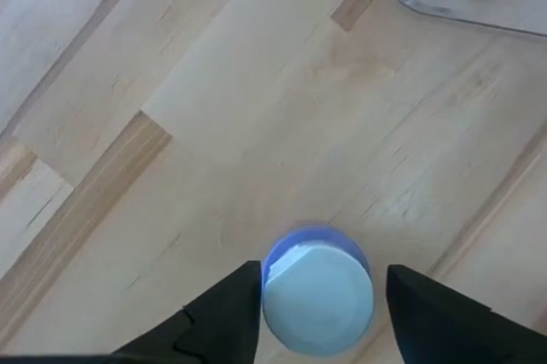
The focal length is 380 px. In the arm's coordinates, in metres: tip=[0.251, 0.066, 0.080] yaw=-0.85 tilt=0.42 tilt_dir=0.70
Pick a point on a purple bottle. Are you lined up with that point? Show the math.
Purple bottle: pixel (315, 290)
Where the gripper would land: (325, 278)
Offset right in the image ≈ -0.004 m
Offset up in the image ≈ 0.000 m
Image right, in the arm's axes = (cos(yaw), sin(yaw)) = (cos(-0.85), sin(-0.85)) = (0.660, -0.751)
Image up, in the arm's axes = (-sin(yaw), cos(yaw)) = (0.751, 0.660)
Move = offset right * image right + offset up * image up = -0.004 * (0.660, -0.751) + 0.000 * (0.751, 0.660) = (-0.003, 0.003) m
Target = tip + move = (0.251, 0.066) + (-0.003, 0.003) = (0.248, 0.069) m
Distance to move = sqrt((-0.003)^2 + 0.003^2) = 0.004 m
Lined up (within 0.02 m)? 0.004 < 0.02, so yes
